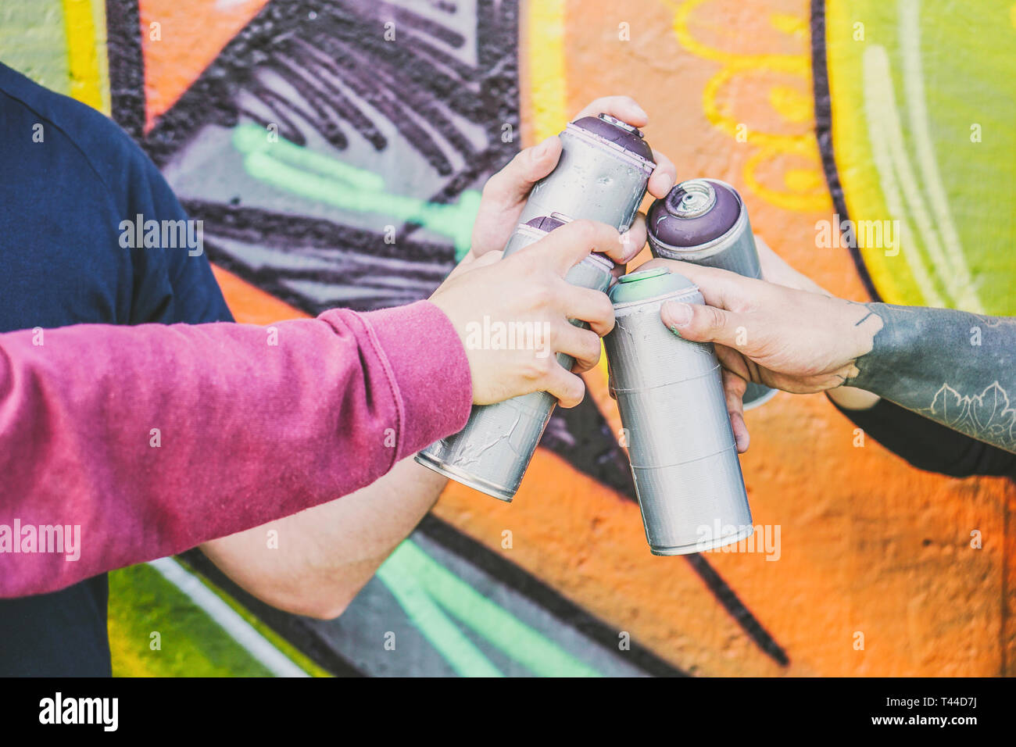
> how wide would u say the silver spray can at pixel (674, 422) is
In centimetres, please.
6cm.
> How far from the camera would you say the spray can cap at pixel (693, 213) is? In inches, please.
25in.
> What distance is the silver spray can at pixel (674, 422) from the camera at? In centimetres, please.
59cm.
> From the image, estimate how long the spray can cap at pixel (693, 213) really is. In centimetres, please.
6cm.
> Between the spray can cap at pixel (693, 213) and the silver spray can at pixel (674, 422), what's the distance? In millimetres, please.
140mm.
